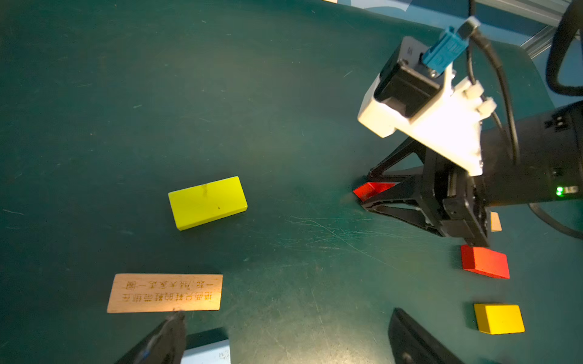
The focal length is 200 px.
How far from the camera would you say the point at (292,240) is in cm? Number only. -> 19.6
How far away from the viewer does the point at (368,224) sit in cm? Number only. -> 22.5
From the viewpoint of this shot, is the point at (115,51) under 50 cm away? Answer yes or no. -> yes
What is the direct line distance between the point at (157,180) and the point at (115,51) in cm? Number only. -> 13.3
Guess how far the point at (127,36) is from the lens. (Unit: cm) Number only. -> 20.6
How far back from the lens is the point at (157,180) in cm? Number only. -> 17.8
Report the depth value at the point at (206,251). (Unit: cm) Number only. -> 17.4
